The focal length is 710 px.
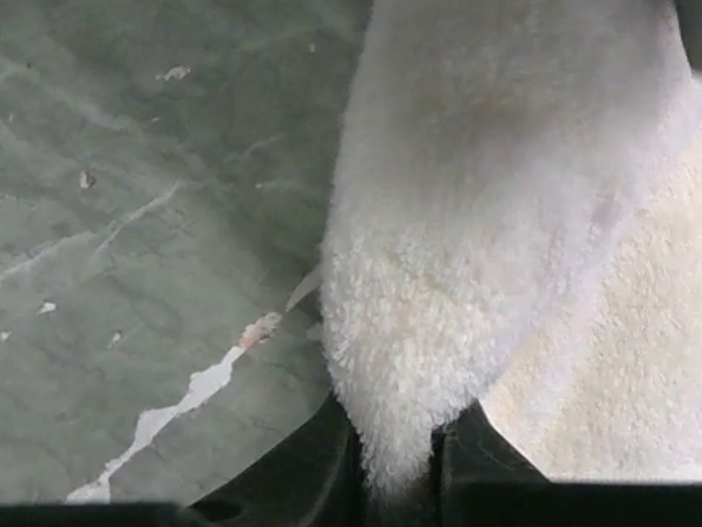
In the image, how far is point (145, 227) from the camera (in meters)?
0.15

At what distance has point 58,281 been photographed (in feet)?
0.47

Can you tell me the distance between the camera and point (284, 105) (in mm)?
148

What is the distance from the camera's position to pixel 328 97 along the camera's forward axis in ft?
0.49

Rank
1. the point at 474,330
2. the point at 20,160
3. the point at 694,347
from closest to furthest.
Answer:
1. the point at 474,330
2. the point at 20,160
3. the point at 694,347

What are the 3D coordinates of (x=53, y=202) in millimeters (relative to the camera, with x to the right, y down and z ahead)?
(-55, -11, 142)

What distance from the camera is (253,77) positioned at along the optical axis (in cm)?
14.6

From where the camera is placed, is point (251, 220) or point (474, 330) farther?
point (251, 220)

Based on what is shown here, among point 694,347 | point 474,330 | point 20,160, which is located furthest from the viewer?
point 694,347

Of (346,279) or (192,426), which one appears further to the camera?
(192,426)

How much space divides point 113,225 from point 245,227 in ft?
0.08

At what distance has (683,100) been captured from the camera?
14.3 centimetres

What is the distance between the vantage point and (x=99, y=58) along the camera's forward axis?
5.49 inches

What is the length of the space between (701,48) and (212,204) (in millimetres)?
94

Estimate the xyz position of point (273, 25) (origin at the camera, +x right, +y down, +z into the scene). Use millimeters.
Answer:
(-15, -47, 145)

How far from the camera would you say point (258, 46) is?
14.5 centimetres

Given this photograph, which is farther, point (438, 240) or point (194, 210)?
point (194, 210)

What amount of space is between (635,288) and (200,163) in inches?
3.90

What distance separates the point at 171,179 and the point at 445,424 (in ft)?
0.25

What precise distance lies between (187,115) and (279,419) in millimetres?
66

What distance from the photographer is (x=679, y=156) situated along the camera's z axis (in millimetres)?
153

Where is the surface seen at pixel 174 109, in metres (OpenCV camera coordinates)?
(-0.033, -0.029, 0.144)

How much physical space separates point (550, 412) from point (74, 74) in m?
0.12
